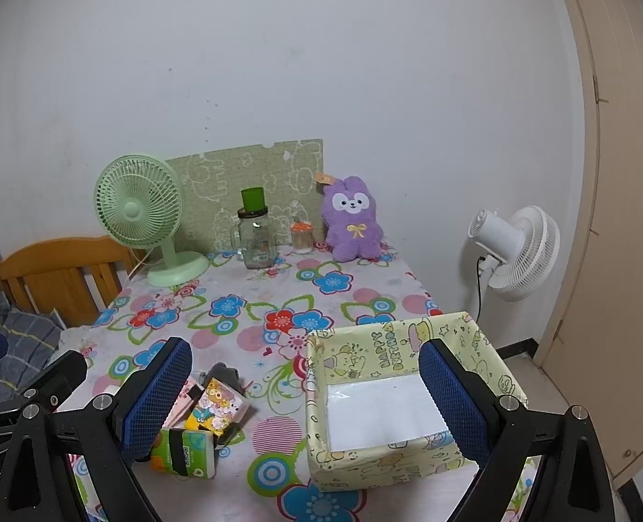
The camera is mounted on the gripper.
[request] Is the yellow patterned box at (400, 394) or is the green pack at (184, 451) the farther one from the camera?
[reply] The yellow patterned box.
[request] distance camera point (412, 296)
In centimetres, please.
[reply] 52.9 cm.
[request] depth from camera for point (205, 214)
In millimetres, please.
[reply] 747 mm.
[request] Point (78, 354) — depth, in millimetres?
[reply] 108 mm.
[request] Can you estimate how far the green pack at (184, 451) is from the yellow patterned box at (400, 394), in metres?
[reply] 0.257 m.
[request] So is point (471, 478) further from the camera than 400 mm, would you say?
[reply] No.
